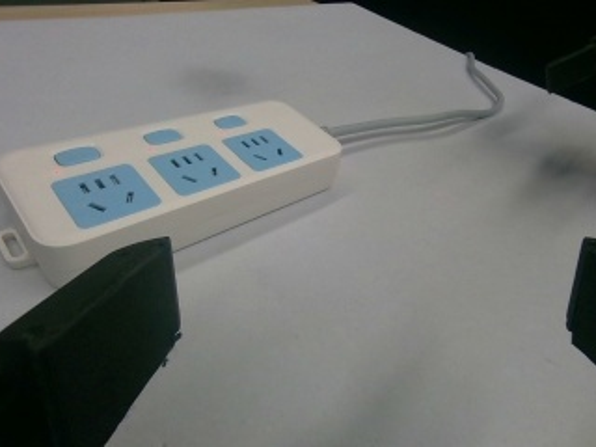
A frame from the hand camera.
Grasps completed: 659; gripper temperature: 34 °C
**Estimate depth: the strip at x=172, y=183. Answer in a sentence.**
The depth is 197 millimeters.

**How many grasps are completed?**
659 grasps

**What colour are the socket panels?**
Light blue

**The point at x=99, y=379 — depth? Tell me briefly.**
Roughly 66 millimeters.

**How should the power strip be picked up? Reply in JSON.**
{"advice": "Grip the body across its narrow width, and don't pull on the cord."}

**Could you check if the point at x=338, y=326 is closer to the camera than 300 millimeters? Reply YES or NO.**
YES

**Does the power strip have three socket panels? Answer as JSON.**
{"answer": "yes"}

